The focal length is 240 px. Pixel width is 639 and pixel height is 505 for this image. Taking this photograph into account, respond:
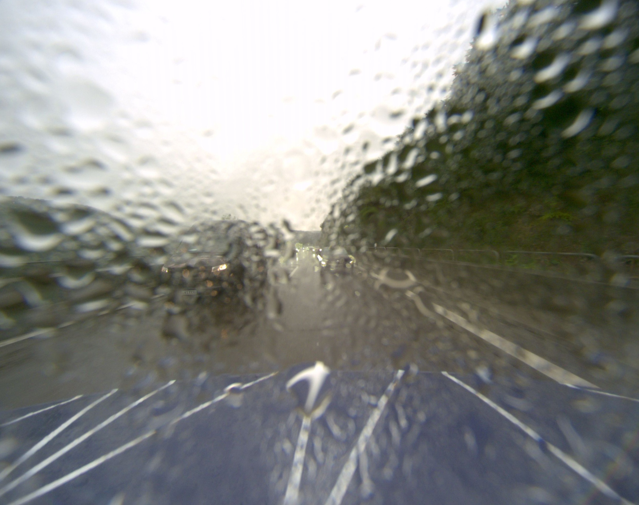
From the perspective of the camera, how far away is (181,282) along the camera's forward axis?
21.4 feet

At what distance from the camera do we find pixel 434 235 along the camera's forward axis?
93.2 feet

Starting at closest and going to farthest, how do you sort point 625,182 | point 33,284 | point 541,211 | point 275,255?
point 33,284
point 625,182
point 541,211
point 275,255

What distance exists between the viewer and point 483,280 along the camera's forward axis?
238 inches

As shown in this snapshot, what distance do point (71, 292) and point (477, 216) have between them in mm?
28592

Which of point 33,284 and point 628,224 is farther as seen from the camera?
point 628,224

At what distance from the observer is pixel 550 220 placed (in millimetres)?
18767

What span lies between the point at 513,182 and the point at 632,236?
10.6 m

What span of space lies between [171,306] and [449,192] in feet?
119

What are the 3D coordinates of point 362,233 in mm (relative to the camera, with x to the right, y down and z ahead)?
(7721, -3503, 43565)

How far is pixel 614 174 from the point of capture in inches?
636

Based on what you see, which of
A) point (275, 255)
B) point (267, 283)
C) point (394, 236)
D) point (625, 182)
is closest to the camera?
point (267, 283)

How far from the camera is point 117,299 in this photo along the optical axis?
744 cm

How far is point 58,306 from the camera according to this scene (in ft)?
21.1

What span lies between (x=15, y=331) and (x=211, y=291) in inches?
145

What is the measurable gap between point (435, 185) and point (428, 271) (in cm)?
2982

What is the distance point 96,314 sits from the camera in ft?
21.7

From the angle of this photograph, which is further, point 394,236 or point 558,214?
point 394,236

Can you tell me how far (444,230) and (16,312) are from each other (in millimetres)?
30302

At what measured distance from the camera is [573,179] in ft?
58.6

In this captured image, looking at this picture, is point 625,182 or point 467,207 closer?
point 625,182

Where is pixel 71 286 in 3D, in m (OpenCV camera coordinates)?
(-6.83, 0.93, 6.75)

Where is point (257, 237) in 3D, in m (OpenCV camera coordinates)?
(-2.64, -0.66, 10.44)
